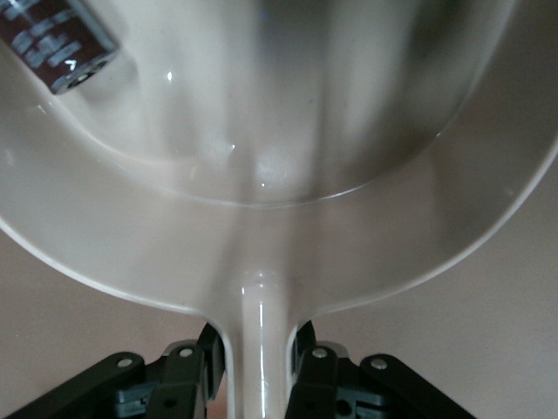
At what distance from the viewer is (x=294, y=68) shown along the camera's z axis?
14.2 cm

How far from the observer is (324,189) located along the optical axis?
0.17m

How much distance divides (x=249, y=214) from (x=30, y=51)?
4.26 inches

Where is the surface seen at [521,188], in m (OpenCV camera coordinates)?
(0.083, -0.009, 0.116)

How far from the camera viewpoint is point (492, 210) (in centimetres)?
12.3

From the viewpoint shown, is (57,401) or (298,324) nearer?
(57,401)

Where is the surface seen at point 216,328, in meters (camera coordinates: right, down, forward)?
(-0.026, 0.046, 0.133)

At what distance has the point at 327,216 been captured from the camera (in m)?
0.17

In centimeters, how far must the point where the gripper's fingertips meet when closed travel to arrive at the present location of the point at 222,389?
12.2

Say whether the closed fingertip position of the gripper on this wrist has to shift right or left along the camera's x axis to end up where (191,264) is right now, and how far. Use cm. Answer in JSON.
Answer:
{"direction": "left", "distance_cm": 2.8}

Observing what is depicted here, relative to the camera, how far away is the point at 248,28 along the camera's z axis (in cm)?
13.4

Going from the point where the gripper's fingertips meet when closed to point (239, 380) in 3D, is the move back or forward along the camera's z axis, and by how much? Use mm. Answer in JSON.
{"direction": "back", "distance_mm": 37}

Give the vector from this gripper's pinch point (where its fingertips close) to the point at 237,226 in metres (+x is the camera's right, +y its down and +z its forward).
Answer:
(-0.011, -0.056, 0.001)

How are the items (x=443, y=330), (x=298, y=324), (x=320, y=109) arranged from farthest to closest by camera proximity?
(x=443, y=330)
(x=320, y=109)
(x=298, y=324)

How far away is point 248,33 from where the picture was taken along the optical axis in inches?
5.29

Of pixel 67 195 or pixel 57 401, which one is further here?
pixel 67 195

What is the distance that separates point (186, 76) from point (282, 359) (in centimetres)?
12.2

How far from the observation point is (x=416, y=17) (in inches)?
5.23

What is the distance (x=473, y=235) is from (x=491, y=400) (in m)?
0.24

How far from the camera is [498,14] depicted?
131 mm

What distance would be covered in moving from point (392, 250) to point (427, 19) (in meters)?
0.09

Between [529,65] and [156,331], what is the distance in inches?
9.74

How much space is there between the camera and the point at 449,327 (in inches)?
9.17

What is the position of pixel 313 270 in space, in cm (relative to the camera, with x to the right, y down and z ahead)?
(1.4, 2.5, 14.6)

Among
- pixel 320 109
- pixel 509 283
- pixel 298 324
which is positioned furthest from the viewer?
pixel 509 283

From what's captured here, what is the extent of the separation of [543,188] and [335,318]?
0.14m

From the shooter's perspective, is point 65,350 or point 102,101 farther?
point 65,350
